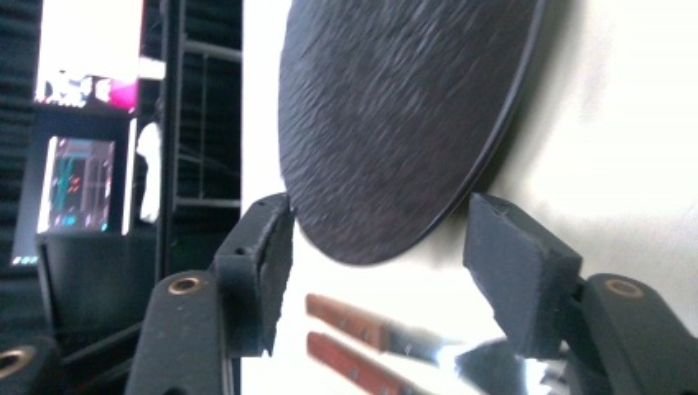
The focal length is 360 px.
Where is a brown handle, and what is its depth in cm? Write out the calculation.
Pixel: (358, 323)
Opposite edges: (342, 331), (354, 307)
Size in pixels = sqrt((354 - 342)^2 + (331 - 307)^2) = 27 px
Actual size: about 1.6 cm
Depth = focal length * actual size / size in pixels = 360 * 1.6 / 27 = 21.3 cm
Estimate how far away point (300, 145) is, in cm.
25.0
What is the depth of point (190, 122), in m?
1.815
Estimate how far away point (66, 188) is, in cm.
136.9
